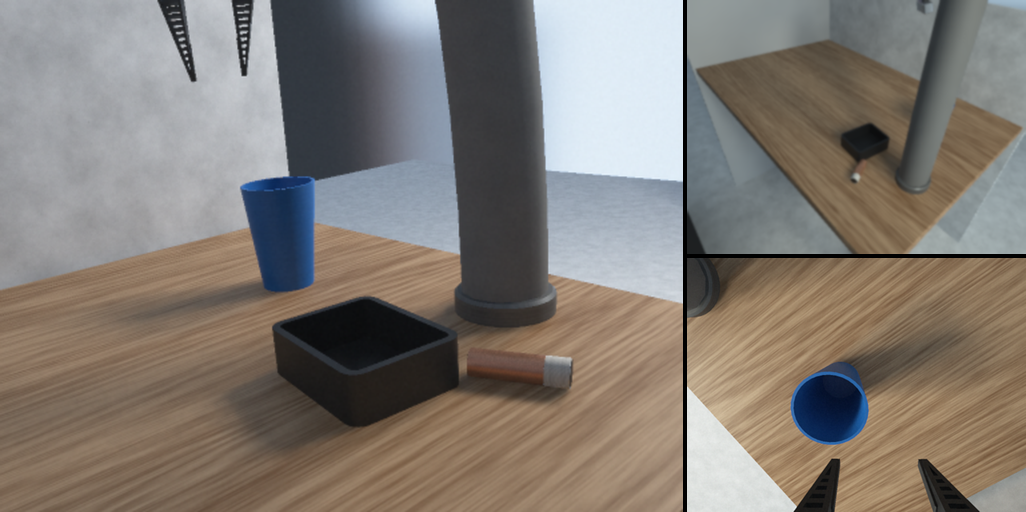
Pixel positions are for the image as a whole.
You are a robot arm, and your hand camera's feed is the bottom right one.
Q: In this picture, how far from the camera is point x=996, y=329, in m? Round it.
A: Approximately 0.34 metres.
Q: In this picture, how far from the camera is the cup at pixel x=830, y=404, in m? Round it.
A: Approximately 0.34 metres.
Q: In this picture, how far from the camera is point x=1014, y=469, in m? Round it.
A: Approximately 0.39 metres.
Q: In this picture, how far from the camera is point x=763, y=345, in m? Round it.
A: Approximately 0.36 metres.
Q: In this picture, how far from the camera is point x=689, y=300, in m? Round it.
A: Approximately 0.30 metres.
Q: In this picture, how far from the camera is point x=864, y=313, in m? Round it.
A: Approximately 0.34 metres.
